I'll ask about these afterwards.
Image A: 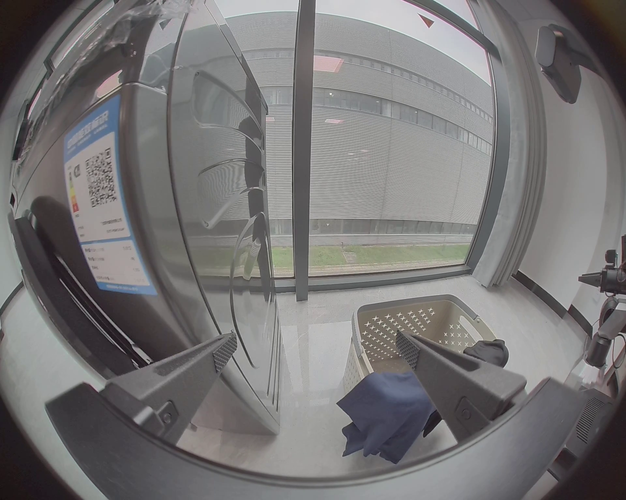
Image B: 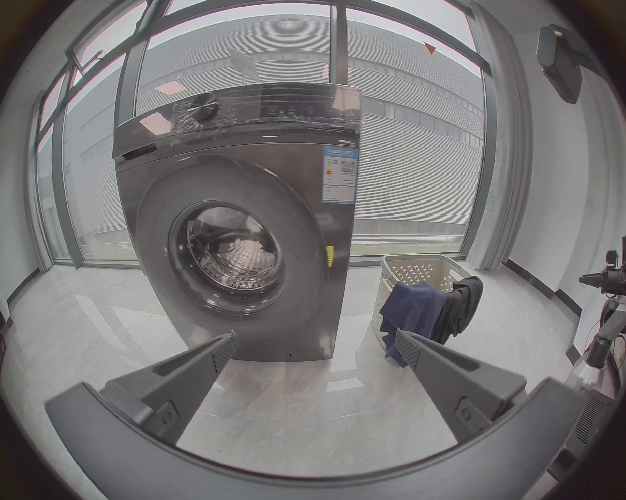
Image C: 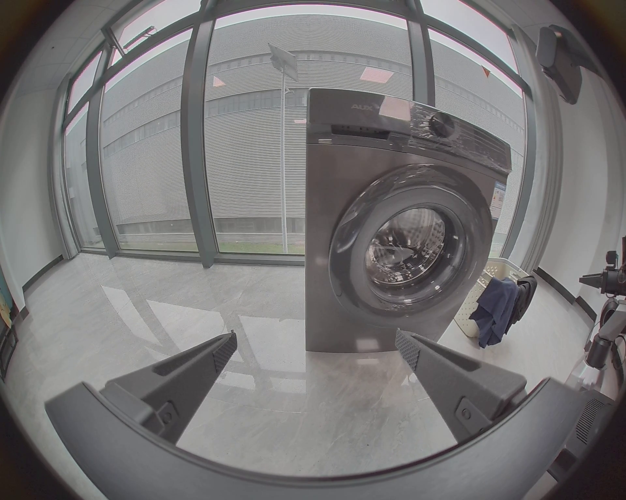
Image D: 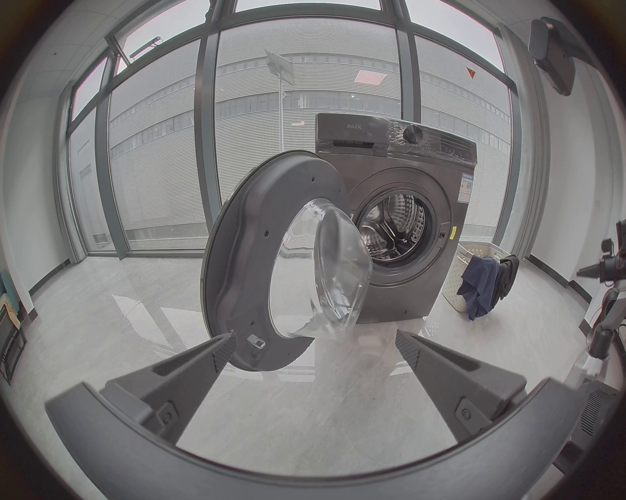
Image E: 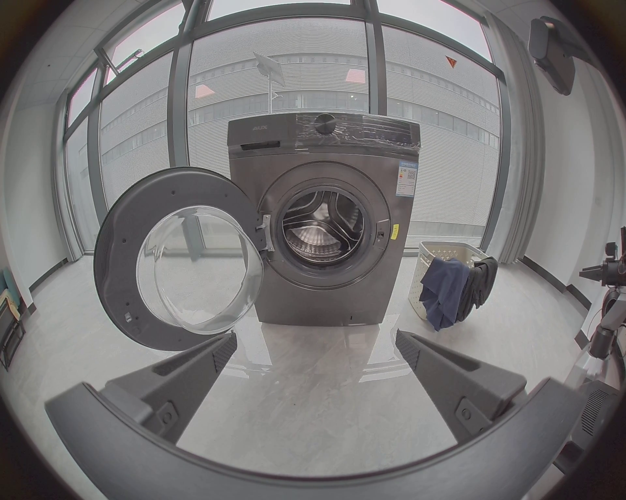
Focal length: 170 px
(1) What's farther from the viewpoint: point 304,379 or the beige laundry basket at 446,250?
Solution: The beige laundry basket at 446,250.
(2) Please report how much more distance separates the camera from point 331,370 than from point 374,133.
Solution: 16.0 cm.
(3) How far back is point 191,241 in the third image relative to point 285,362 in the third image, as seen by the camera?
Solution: 64.7 cm.
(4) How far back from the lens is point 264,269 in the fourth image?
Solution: 21.2 cm.
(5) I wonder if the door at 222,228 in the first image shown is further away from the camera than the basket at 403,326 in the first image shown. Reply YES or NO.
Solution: NO.
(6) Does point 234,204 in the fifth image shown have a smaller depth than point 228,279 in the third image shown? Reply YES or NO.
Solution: YES.
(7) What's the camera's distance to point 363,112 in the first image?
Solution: 67.3 cm.
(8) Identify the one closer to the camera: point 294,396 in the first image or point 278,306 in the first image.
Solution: Point 294,396 in the first image.
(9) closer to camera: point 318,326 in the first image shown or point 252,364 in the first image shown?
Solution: Point 252,364 in the first image shown.
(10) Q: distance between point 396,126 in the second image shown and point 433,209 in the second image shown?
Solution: 73.5 cm.
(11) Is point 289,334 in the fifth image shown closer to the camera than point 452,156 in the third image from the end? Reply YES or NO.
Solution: NO.
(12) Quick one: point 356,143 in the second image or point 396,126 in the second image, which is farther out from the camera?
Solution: Point 396,126 in the second image.
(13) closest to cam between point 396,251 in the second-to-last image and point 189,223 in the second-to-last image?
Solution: Point 396,251 in the second-to-last image.
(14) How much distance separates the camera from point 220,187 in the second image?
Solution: 29.7 cm.
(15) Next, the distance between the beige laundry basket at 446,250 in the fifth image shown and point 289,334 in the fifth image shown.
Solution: 94.8 cm.
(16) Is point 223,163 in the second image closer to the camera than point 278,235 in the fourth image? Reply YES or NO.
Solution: NO.
